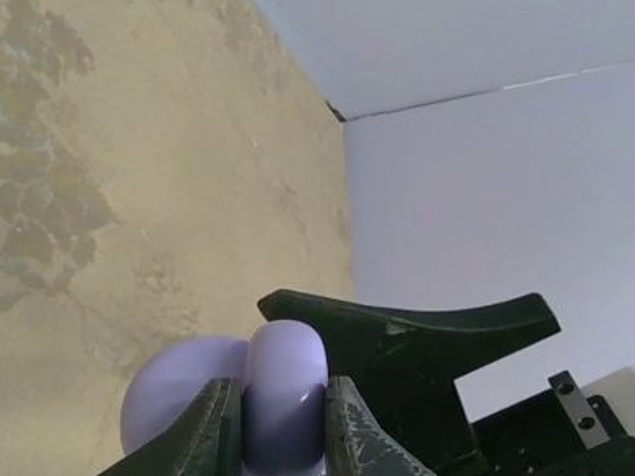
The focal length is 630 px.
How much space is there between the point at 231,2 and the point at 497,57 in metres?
0.36

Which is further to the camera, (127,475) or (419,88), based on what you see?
(419,88)

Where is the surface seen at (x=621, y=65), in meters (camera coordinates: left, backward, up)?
(-0.380, -0.802, 0.214)

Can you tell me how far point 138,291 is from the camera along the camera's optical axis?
14.21 inches

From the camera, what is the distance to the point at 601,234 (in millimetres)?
752

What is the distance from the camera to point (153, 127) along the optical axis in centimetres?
40.6

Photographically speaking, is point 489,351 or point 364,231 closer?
point 489,351

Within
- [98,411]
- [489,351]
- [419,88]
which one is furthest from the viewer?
[419,88]

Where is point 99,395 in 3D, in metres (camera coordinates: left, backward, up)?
(0.110, -0.313, -0.080)

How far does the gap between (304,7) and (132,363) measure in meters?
0.45

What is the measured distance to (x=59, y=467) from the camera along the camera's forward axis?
0.917 feet

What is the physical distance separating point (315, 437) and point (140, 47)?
1.086 feet

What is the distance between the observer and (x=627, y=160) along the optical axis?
2.516ft

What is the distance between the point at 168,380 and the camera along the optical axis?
16.2 centimetres

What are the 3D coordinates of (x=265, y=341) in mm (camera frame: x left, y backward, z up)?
(12, -148, -25)

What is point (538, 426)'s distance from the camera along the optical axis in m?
0.25

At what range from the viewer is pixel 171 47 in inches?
17.48

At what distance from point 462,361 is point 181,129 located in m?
0.27

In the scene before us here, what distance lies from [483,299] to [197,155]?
45.2 cm

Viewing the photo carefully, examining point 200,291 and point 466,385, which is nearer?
point 200,291

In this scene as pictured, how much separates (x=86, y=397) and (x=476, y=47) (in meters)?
0.62

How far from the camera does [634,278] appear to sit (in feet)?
2.39

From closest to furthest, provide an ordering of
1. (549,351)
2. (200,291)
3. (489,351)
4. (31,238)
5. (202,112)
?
(489,351) → (31,238) → (200,291) → (202,112) → (549,351)
